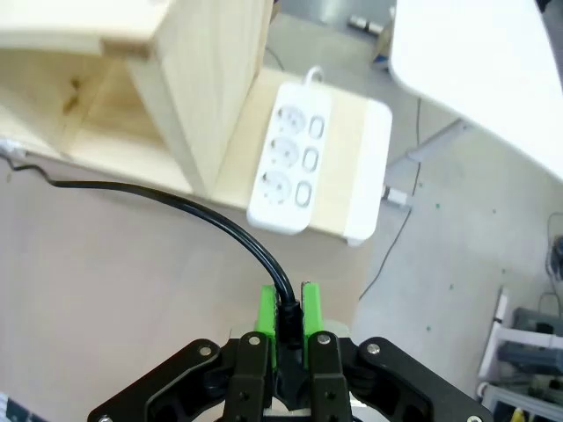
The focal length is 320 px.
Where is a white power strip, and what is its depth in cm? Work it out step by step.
Position in the image: (284, 191)
Opposite edges: (264, 141), (322, 155)
Apparent span = √((322 − 264)² + (155 − 141)²) = 60 px
Real span ≈ 6.8 cm
Depth = focal length × real span ÷ apparent span = 320 × 6.8 ÷ 60 = 36.3 cm
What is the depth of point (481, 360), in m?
1.381
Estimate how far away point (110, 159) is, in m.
0.344
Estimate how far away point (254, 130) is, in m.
0.398
